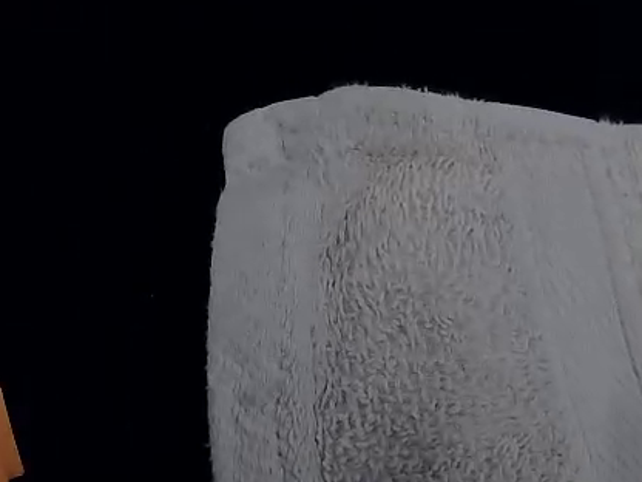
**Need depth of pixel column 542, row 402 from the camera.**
0.145 m

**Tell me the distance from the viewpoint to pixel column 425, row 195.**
0.161 m

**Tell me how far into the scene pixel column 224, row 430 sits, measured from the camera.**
0.131 m

